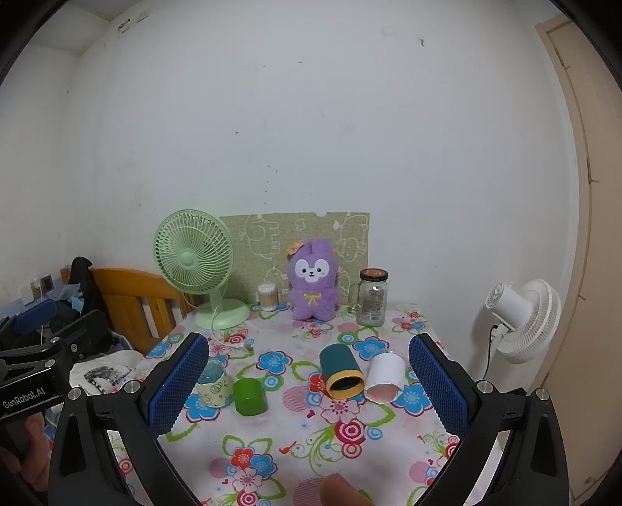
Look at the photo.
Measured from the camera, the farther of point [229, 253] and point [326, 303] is point [326, 303].
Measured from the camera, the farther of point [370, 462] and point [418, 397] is point [418, 397].
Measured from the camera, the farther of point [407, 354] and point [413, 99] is point [413, 99].
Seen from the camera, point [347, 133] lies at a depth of 61.6 cm.
